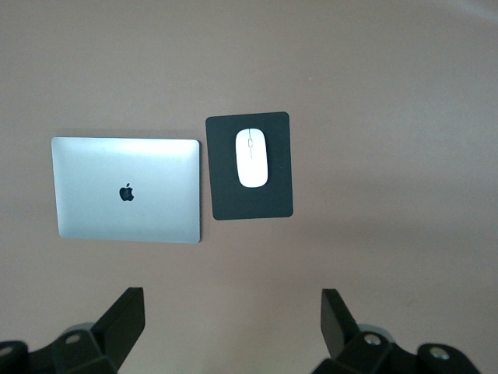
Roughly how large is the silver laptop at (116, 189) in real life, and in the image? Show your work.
Actual size ≈ 30.4 cm
Edges: (55, 188), (199, 191)
Size in the image = √((199 − 55)² + (191 − 188)²) = 144 px
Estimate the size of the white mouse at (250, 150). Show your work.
Actual size ≈ 11.4 cm
Edges: (249, 128), (253, 187)
Size in the image = √((253 − 249)² + (187 − 128)²) = 59 px
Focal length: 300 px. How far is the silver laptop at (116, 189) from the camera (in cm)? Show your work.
Distance from the camera = focal length × actual size / size in the image = 300 × 30.4 / 144 = 63.3 cm
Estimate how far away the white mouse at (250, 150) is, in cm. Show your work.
Distance from the camera = focal length × actual size / size in the image = 300 × 11.4 / 59 = 58.0 cm
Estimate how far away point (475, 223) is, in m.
0.600
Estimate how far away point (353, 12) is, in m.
0.551
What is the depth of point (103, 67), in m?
0.585
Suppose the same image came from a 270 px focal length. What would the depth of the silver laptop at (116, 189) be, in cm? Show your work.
Distance from the camera = focal length × actual size / size in the image = 270 × 30.4 / 144 = 57.0 cm
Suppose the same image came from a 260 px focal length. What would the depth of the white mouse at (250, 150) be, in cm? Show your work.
Distance from the camera = focal length × actual size / size in the image = 260 × 11.4 / 59 = 50.2 cm
